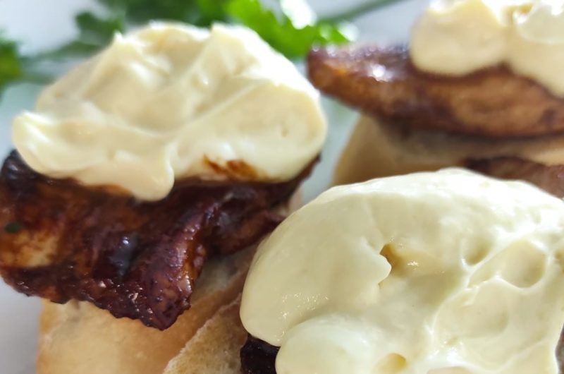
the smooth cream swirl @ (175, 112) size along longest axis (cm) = 4
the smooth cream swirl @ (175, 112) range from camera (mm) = 129
